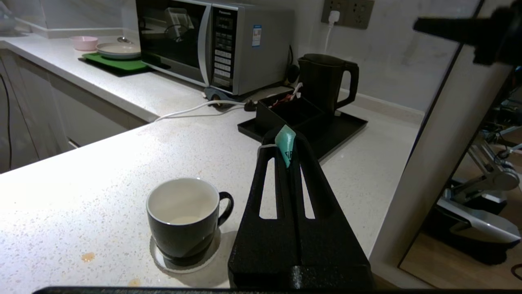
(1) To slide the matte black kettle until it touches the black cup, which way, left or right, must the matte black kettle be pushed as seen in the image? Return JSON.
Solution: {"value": "left"}
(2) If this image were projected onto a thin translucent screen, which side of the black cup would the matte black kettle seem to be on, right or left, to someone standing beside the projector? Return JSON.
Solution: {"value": "right"}
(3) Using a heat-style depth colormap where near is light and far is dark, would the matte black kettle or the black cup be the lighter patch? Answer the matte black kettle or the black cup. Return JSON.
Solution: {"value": "the black cup"}
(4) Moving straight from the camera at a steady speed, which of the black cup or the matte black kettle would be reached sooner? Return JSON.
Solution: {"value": "the black cup"}
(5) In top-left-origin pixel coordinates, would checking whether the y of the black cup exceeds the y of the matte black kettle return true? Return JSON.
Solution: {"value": "yes"}
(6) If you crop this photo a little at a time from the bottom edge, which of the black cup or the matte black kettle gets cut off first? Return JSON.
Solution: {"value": "the black cup"}
